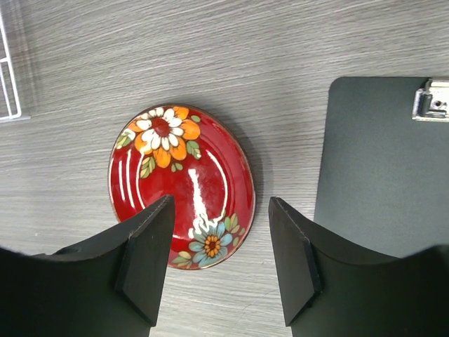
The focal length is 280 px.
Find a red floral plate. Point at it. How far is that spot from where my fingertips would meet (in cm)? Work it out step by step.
Where the fingertips would meet: pixel (220, 201), depth: about 14.9 cm
Red floral plate: pixel (173, 150), depth: about 26.1 cm
Forward = object depth - fingertip depth = 26.1 - 14.9 = 11.2 cm
Right of the fingertips: about -4.6 cm
Down from the fingertips: about -3.5 cm
Total distance = sqrt(forward^2 + right^2 + down^2) = sqrt(11.2^2 + (-4.6)^2 + (-3.5)^2) = 12.6 cm
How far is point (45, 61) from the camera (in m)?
0.314
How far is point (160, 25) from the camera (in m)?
0.256
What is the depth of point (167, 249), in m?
0.130
